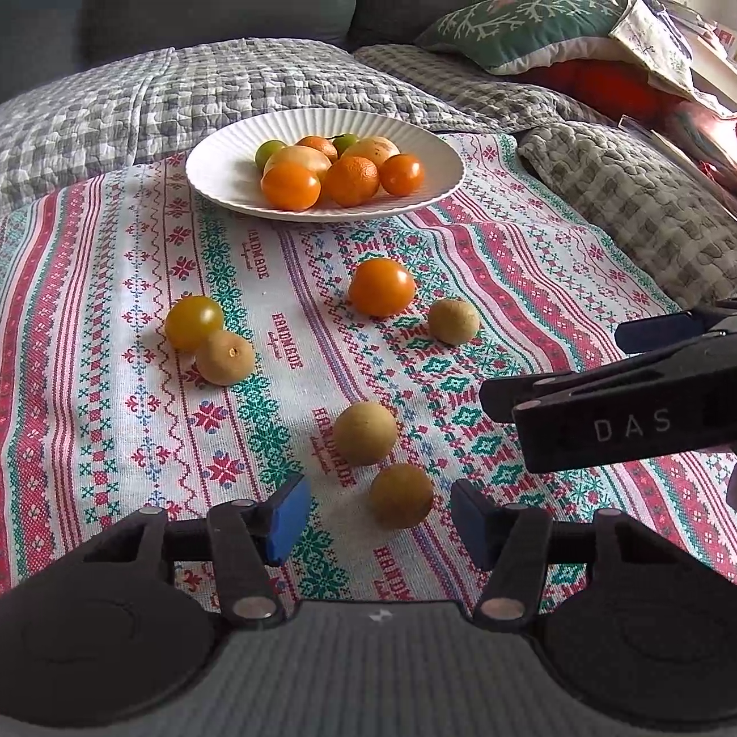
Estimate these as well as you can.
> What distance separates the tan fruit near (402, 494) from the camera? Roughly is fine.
15cm
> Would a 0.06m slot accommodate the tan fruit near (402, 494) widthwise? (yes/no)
yes
